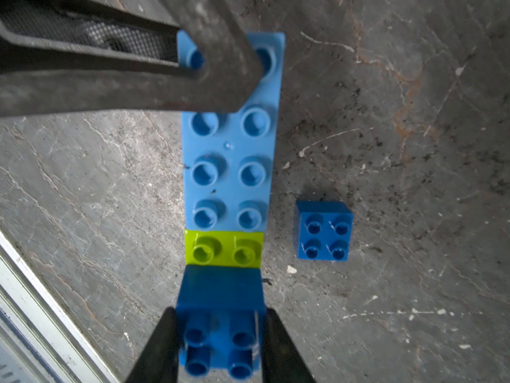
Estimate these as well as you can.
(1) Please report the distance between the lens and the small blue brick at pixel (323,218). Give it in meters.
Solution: 0.152 meters.
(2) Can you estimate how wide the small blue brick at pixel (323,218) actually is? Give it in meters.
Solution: 0.033 meters.
